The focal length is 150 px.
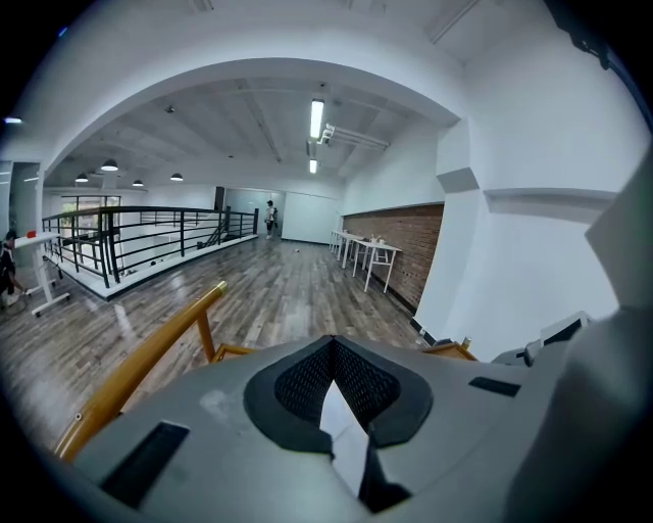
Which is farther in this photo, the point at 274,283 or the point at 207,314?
the point at 274,283

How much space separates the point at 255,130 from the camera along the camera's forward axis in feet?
10.51

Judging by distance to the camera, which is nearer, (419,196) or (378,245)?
(419,196)

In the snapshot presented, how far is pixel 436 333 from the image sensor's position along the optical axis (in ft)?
4.04

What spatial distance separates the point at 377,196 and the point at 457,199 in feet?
6.82

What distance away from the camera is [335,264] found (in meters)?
3.86

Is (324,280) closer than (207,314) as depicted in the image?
No

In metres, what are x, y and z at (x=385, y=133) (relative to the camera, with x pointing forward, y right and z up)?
(2.511, 1.107, 2.590)

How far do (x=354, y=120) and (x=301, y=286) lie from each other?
3.38 meters

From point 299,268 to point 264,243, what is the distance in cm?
282.1

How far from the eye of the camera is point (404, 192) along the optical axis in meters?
2.10

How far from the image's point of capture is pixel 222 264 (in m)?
2.62

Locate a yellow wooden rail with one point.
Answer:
(143, 368)

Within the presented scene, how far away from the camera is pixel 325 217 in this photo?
19.112 feet

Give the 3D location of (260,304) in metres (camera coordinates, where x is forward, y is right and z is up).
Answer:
(1.615, -0.775, -0.484)

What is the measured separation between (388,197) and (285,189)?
4074 millimetres

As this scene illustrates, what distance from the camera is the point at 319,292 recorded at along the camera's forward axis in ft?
7.13

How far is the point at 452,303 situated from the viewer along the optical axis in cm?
112.1
